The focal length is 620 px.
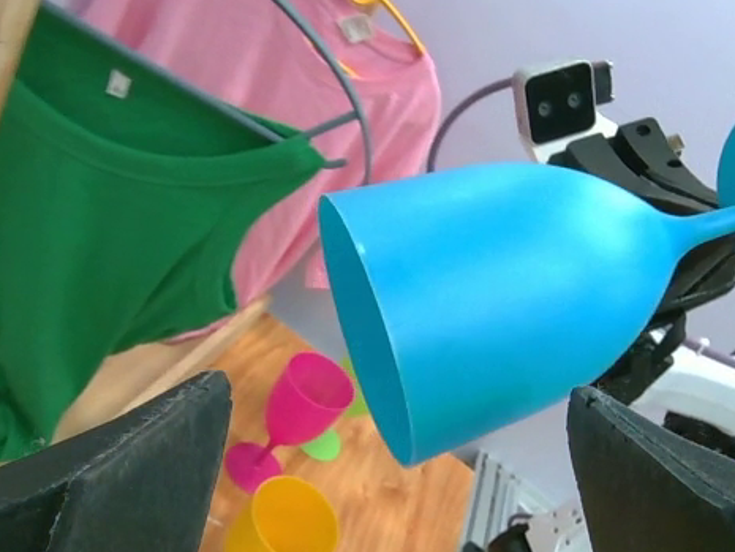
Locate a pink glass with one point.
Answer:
(305, 404)

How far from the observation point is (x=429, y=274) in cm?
15.8

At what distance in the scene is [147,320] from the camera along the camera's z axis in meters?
0.564

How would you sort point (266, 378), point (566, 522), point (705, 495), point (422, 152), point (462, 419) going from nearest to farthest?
point (705, 495) < point (462, 419) < point (566, 522) < point (422, 152) < point (266, 378)

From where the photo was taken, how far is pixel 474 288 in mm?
159

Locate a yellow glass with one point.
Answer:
(278, 535)

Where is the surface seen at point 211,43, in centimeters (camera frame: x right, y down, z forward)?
(-17.3, -25.6, 70.5)

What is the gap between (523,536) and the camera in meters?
0.694

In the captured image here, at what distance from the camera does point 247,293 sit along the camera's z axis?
891mm

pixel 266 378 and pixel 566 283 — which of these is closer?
pixel 566 283

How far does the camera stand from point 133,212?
474 millimetres

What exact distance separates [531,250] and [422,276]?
0.033 meters

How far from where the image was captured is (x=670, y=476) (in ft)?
0.286

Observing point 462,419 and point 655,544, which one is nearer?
point 655,544

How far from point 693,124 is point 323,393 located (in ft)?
1.865

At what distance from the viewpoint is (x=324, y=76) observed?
2.429 feet

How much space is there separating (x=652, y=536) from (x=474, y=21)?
2.623ft

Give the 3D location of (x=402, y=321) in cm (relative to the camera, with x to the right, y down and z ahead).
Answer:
(0.9, 1.1, 15.2)

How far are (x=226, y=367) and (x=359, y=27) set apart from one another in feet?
1.525
